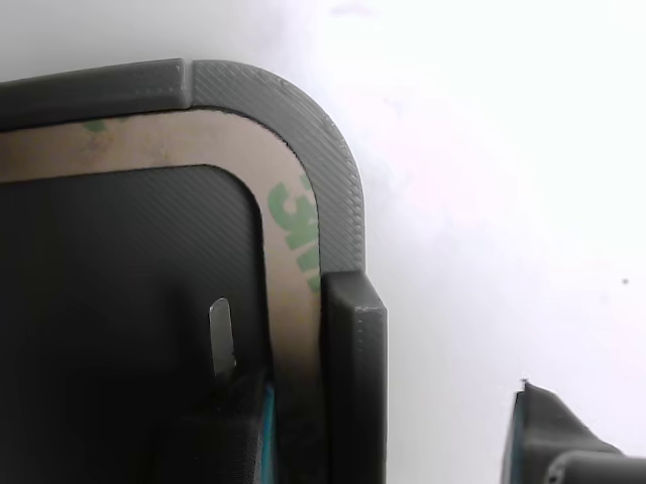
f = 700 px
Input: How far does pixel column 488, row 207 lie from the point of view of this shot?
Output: 7.8 in.
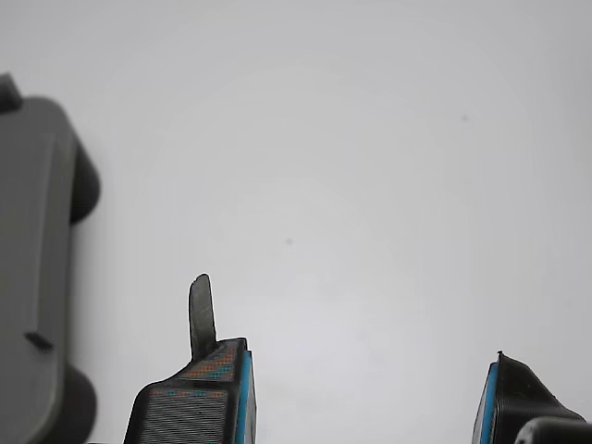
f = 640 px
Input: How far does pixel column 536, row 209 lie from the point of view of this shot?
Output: 12.4 in.
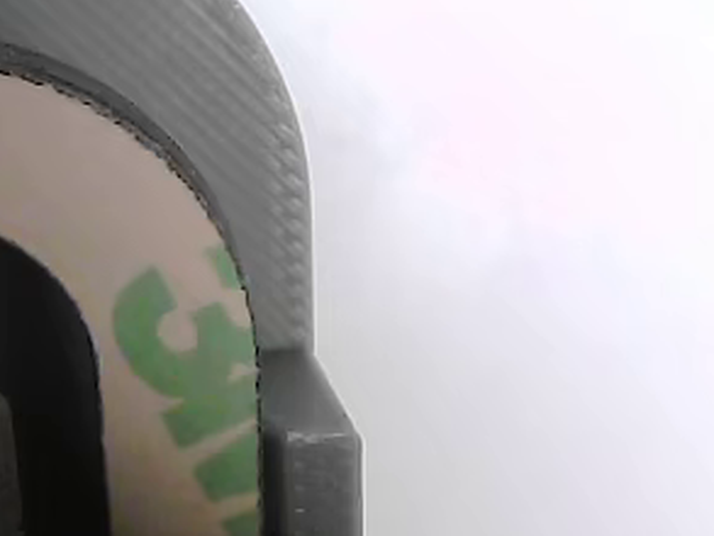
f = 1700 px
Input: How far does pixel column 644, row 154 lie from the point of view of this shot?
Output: 8.0 in.
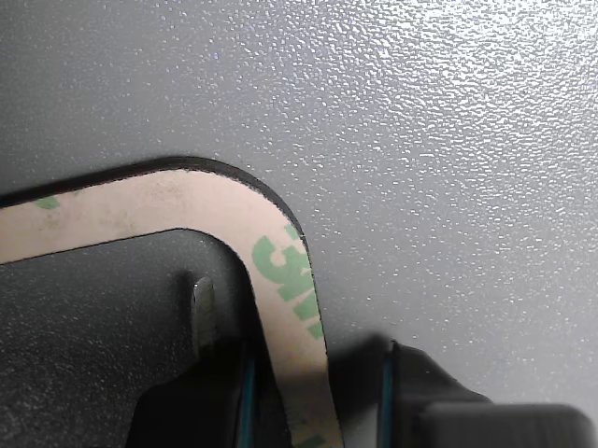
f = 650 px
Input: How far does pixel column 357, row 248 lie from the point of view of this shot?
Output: 4.6 in.
